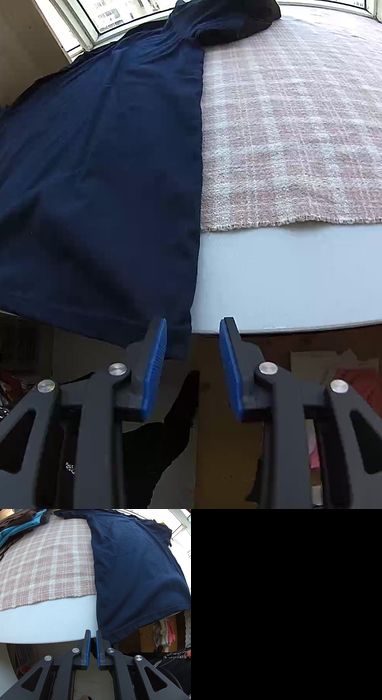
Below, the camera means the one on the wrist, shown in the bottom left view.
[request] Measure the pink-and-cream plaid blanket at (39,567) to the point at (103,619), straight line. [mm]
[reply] 230
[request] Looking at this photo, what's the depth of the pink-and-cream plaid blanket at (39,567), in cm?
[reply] 21.3
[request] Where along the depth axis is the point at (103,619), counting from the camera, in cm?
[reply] 18.7
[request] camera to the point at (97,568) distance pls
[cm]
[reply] 22.3
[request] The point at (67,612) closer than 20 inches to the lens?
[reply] yes
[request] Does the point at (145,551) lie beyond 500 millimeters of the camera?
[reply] no
